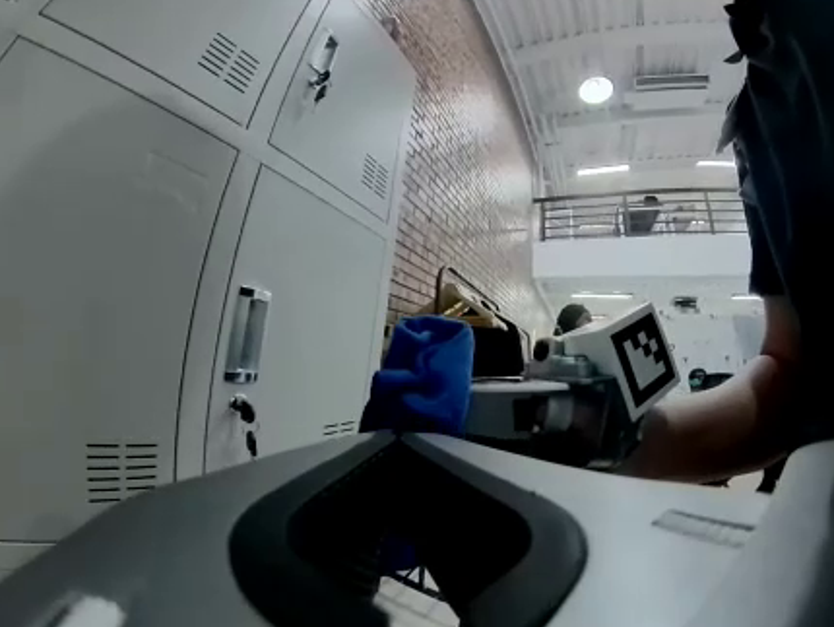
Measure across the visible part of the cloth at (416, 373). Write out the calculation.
True size ≈ 5.0 cm
Edge pixels: (379, 370), (472, 378)
Apparent size = √((472 − 379)² + (378 − 370)²) = 93 px
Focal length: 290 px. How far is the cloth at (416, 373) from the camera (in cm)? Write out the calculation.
Distance = focal length × true size / apparent size = 290 × 5.0 / 93 = 15.6 cm
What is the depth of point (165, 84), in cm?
21.1
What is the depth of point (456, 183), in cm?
193.1
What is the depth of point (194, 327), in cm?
25.6
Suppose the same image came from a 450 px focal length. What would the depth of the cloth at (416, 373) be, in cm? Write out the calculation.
Distance = focal length × true size / apparent size = 450 × 5.0 / 93 = 24.2 cm
